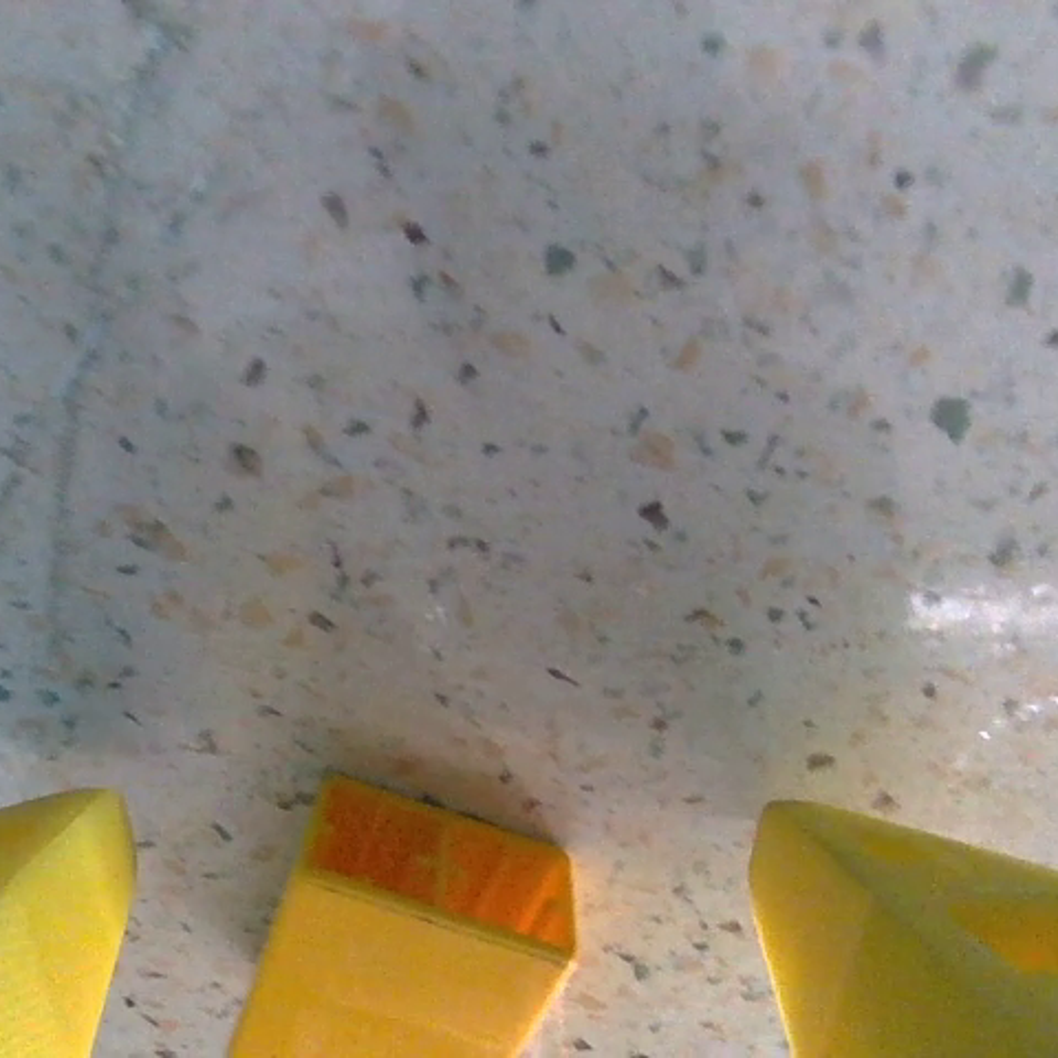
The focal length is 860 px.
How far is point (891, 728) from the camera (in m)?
0.092
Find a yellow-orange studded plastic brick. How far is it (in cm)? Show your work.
Position in the image: (419, 942)
Edges: (279, 913), (548, 1003)
Apparent size = sqrt((548 - 279)^2 + (1003 - 913)^2) = 284 px
Real size: about 3.1 cm
Depth = focal length * real size / apparent size = 860 * 3.1 / 284 = 9.4 cm
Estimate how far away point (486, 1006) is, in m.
0.094
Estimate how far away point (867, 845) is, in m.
0.078
